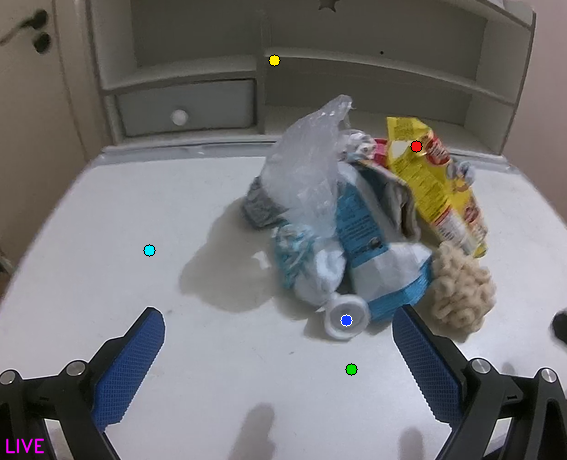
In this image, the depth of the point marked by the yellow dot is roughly 33.9 cm.
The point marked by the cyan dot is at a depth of 24.2 cm.
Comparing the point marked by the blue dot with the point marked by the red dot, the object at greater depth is the point marked by the red dot.
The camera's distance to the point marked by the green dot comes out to 17.2 cm.
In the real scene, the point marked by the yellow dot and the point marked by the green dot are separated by 37.4 cm, point to point.
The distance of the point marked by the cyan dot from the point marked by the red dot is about 25.8 cm.
